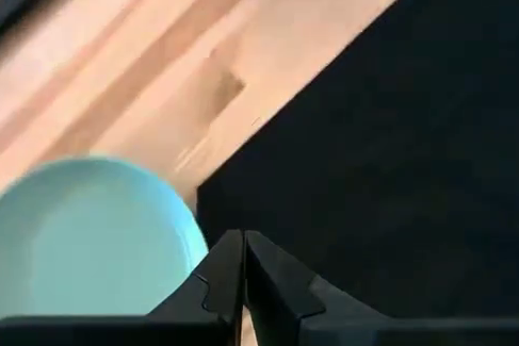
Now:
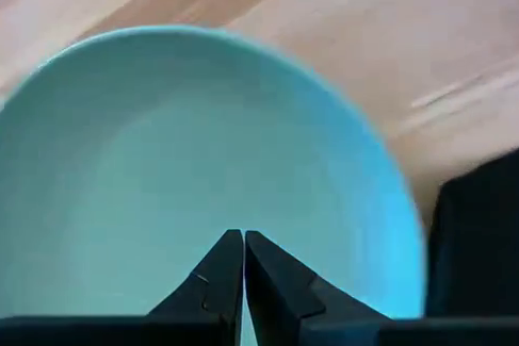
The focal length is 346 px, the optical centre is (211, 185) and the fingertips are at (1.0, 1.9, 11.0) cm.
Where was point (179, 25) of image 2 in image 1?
[70, 152]
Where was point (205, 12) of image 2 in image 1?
[81, 144]
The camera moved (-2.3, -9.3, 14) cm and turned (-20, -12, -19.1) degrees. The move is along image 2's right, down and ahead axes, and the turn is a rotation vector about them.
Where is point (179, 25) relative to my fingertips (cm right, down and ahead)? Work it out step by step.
Match in image 1: (70, 152)
Lens distortion: small
Corrected for the turn = (70, 152) rotated by (20, 12, 19.1) degrees = (177, -9)
Disparity in y = -9 - 25 = -34 px
Pixels from centre = -9 - 185 = -194 px
Depth = (focal length · move down - pixels from centre · move ahead) / disparity = (346 · (-9.3) - (-194) · 14) / (-34) = (-3217.8 - (-2716)) / (-34) = -501.8 / (-34) = 14.8 cm
Right of the camera = (x - centre x) · depth / focal length = (179 - 211) · 14.8 / 346 = -1.4 cm
Down from the camera = (y - centre y) · depth / focal length = (25 - 185) · 14.8 / 346 = -6.8 cm
Offset = (right, down, depth) - fingertips = (-1.4, -6.8, 14.8) - (1.0, 1.9, 11.0) = (-2.4, -8.7, 3.8) cm
Would the fingertips close on that exact spot? no
